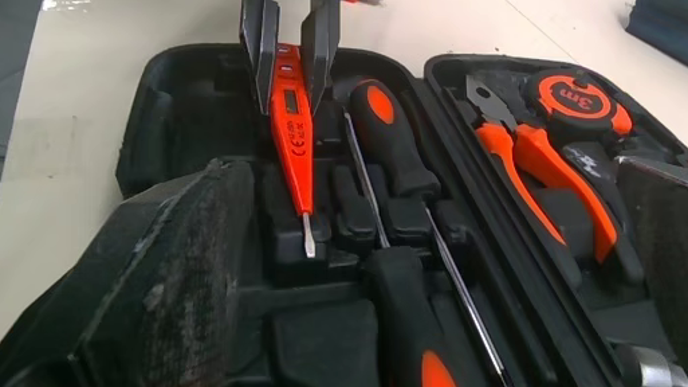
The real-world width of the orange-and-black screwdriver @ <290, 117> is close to 0.014 m.
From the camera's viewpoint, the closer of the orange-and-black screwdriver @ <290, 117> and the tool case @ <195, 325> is the tool case.
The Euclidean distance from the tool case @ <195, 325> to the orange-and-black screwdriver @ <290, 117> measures 0.172 m.
